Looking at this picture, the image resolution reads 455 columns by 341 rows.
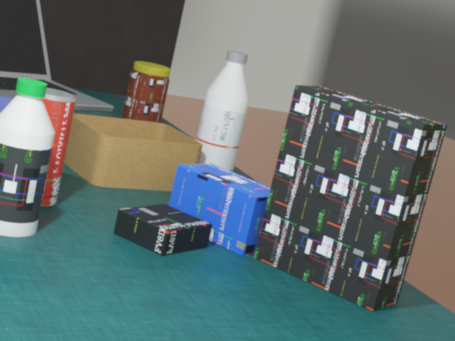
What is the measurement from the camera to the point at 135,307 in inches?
33.89

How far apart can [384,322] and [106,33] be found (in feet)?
6.260

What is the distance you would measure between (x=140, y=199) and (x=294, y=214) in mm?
255

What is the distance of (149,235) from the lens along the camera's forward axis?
3.378 feet

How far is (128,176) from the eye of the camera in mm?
1260

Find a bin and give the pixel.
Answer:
(127,154)

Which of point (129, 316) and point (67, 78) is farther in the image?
point (67, 78)

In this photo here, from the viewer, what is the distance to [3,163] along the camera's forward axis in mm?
956

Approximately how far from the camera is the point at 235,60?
4.377ft

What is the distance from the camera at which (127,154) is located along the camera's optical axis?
4.099 ft

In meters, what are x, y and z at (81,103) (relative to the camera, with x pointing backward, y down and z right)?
(-1.735, -0.124, -0.270)

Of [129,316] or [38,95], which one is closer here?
[129,316]

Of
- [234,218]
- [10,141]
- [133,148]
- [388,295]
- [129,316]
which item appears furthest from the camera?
[133,148]

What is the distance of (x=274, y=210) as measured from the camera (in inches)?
42.09

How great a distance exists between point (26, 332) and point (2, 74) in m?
1.151

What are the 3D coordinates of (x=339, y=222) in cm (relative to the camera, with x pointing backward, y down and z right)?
(-101.8, 5.6, 12.1)

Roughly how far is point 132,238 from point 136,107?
2.209 feet

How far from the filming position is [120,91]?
2796 millimetres
